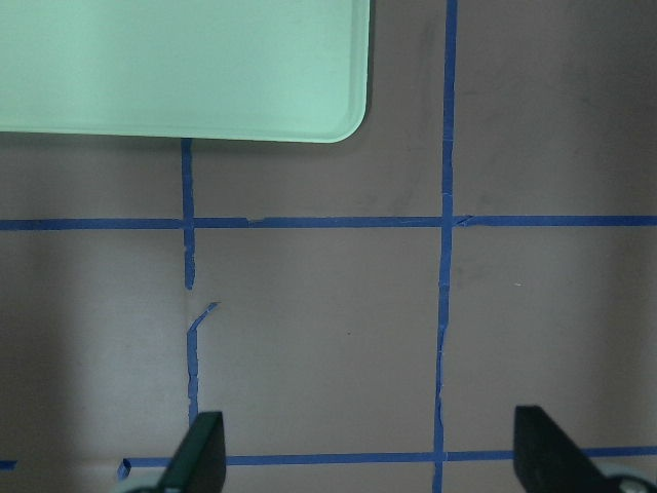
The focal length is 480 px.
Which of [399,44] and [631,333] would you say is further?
[631,333]

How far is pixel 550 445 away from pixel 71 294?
17.65 inches

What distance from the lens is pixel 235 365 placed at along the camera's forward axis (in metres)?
0.466

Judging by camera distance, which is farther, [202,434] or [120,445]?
[120,445]

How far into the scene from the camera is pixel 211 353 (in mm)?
464

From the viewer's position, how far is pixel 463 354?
473 millimetres

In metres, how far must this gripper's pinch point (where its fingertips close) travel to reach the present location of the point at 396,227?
0.310

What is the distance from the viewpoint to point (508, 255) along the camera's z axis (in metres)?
0.463

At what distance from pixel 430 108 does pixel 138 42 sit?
0.272m

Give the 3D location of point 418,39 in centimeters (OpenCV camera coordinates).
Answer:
(8.1, -19.2, 43.7)

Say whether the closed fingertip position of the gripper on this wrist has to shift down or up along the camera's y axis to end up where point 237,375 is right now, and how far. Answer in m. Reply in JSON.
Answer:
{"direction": "down", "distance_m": 0.067}

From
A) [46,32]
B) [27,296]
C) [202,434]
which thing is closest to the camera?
[202,434]

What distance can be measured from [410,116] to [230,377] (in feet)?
0.997

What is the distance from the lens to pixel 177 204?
1.466ft

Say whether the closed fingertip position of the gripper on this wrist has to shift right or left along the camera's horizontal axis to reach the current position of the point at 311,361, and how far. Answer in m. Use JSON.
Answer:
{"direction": "left", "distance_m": 0.030}

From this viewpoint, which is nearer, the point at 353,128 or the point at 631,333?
the point at 353,128

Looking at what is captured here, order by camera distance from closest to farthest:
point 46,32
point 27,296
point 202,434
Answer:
point 202,434
point 46,32
point 27,296

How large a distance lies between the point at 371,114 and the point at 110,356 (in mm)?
340

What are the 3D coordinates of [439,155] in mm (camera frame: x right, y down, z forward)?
(104, -88, 450)

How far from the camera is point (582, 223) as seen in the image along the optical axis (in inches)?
18.19

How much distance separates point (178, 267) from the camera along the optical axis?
0.453m

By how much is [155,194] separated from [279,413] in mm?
244

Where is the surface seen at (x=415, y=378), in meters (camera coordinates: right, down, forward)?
(0.085, 0.129, 0.474)

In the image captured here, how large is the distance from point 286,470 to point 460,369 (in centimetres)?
20.2

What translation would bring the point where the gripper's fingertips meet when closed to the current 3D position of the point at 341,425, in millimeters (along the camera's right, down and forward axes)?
(-1, 119, 316)

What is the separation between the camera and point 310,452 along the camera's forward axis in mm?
478

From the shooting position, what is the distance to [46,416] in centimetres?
46.5
